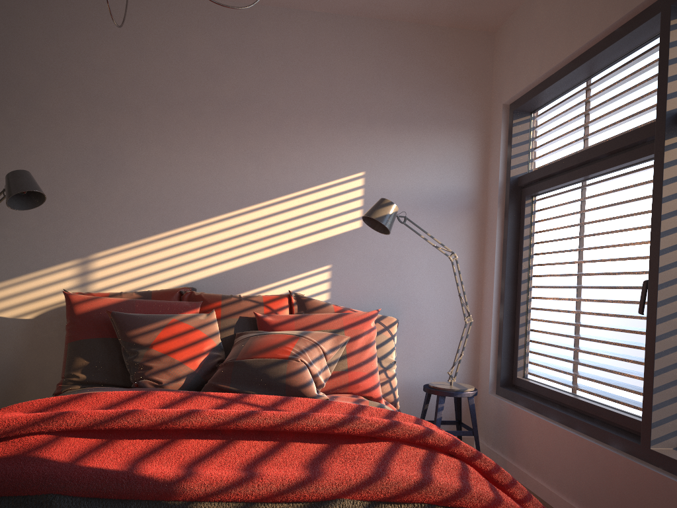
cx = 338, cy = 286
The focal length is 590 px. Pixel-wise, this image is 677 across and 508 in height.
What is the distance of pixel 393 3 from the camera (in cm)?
376

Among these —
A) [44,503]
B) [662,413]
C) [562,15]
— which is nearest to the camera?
[44,503]

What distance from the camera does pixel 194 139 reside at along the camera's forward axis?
3.81m

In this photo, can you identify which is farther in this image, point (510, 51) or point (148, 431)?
point (510, 51)

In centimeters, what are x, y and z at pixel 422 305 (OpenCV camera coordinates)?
(58, 14, 403)

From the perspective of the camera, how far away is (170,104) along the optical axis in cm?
379

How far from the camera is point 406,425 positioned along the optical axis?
6.49 feet

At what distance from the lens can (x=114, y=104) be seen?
3742 millimetres

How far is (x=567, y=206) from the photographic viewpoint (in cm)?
336

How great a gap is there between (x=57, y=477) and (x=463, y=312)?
103 inches

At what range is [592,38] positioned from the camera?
288cm

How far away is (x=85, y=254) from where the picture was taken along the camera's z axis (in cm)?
372

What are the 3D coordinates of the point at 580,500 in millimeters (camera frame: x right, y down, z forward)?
(1149, 1018, 2783)

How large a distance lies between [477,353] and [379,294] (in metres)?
0.81

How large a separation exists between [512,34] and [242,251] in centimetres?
226

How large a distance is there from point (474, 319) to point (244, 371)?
1.89 metres

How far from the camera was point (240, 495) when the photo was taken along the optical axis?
1663 millimetres

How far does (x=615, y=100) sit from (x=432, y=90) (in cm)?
138

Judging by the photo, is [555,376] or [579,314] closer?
[579,314]

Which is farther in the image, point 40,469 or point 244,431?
point 244,431

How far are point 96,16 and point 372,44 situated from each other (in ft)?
5.88

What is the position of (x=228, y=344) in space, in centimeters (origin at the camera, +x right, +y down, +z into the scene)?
(-63, 33, 336)

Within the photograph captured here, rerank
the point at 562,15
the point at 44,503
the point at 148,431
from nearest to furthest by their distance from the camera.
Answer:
the point at 44,503
the point at 148,431
the point at 562,15
